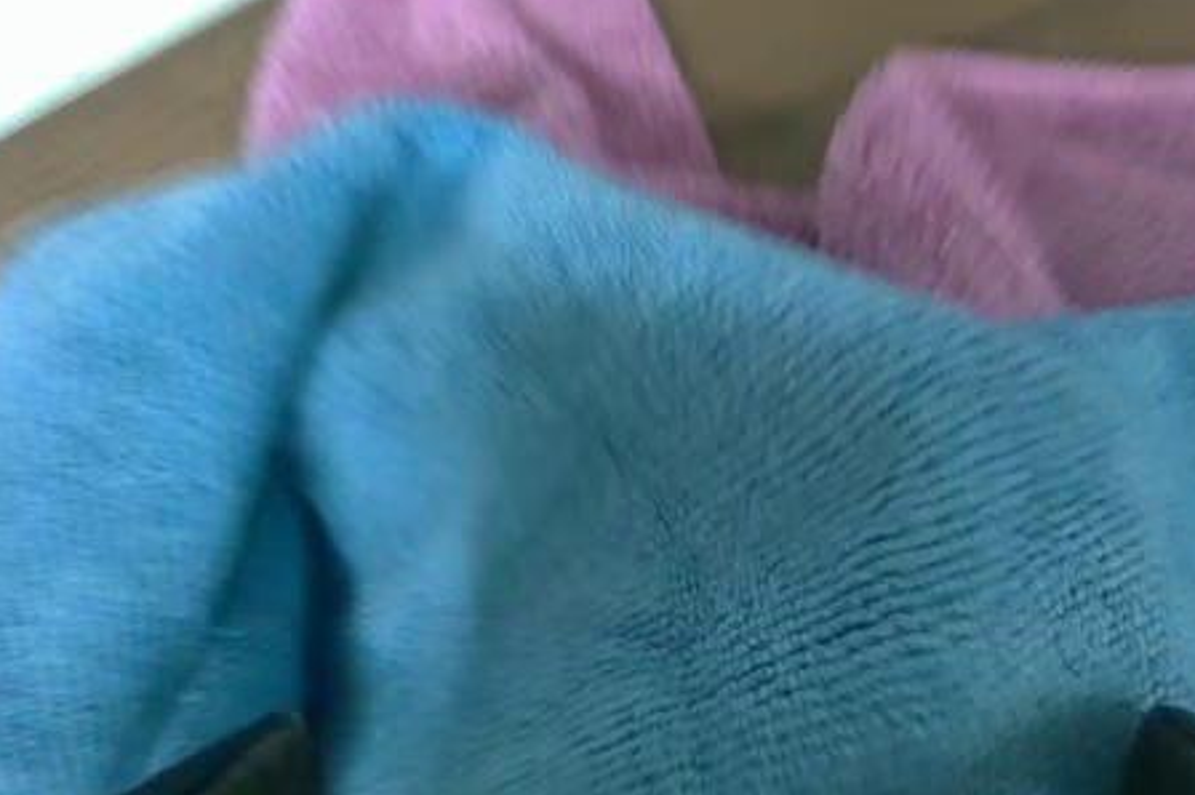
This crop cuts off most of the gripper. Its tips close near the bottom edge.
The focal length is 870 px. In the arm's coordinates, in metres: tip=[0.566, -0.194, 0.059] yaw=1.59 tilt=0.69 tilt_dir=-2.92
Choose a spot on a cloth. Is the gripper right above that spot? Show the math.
Cloth: at (726, 558)
Going straight down, the gripper lands at: (714, 776)
Error right in the picture ~ 0.001 m
Error up in the picture ~ 0.025 m
Picture right, in the arm's axes = (cos(yaw), sin(yaw)) = (cos(1.59), sin(1.59)) = (-0.019, 1.000)
Picture up, in the arm's axes = (-sin(yaw), cos(yaw)) = (-1.000, -0.019)
Move = error right * picture right + error up * picture up = 0.001 * (-0.019, 1.000) + 0.025 * (-1.000, -0.019) = (-0.025, 0.001) m
Target = tip + move = (0.566, -0.194) + (-0.025, 0.001) = (0.541, -0.193) m
Distance to move = sqrt((-0.025)**2 + 0.001**2) = 0.025 m
Lined up (within 0.02 m)? 0.025 >= 0.02, so no
